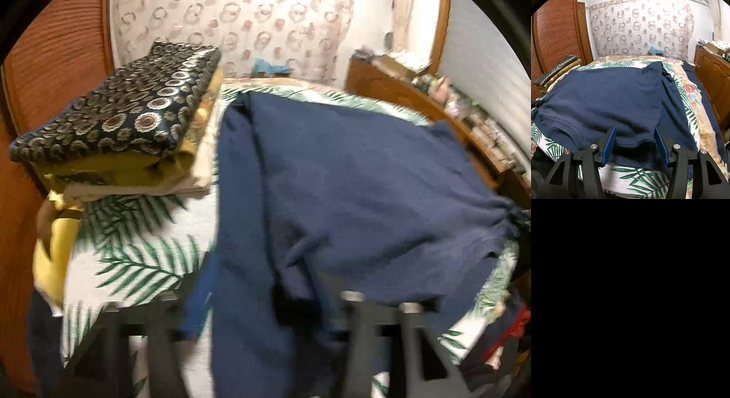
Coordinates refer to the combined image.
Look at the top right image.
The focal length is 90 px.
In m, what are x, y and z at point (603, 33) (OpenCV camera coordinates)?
(-0.659, -1.556, 1.823)

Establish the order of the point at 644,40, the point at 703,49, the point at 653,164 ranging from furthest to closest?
the point at 644,40 > the point at 703,49 > the point at 653,164

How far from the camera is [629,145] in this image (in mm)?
131

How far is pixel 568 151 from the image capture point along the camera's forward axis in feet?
0.21

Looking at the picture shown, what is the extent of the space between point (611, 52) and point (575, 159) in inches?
95.76

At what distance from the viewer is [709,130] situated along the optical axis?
1.297 feet

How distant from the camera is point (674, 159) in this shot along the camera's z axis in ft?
0.20

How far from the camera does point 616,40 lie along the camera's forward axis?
75.23 inches

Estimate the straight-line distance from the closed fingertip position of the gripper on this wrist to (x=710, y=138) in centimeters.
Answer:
51.6

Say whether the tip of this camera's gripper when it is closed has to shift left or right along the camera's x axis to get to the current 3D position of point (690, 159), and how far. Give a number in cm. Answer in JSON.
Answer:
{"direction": "right", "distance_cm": 4.3}

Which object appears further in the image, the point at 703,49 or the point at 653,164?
the point at 703,49

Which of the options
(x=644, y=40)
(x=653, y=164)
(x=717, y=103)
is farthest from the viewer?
(x=644, y=40)

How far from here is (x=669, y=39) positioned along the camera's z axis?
5.286 feet

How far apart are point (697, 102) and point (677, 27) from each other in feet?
5.69

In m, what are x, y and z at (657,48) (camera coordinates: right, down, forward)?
(0.564, -1.113, 1.819)

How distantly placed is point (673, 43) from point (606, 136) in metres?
2.16

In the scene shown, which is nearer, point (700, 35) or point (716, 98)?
point (716, 98)

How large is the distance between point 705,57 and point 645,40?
4.150 ft

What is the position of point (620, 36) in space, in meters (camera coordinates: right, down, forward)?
(-0.237, -1.415, 1.823)

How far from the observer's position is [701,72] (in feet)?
4.54

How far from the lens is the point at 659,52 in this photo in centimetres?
175.1

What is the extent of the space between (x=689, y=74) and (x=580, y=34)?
5.378ft

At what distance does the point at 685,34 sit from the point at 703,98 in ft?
5.29

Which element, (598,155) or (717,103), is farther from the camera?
(717,103)

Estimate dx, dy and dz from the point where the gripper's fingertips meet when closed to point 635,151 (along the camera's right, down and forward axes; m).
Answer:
(0.000, 0.040, 0.011)

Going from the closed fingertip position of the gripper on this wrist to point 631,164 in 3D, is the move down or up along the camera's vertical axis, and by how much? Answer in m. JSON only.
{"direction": "down", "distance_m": 0.057}

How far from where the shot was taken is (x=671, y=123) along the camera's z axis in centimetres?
16.1
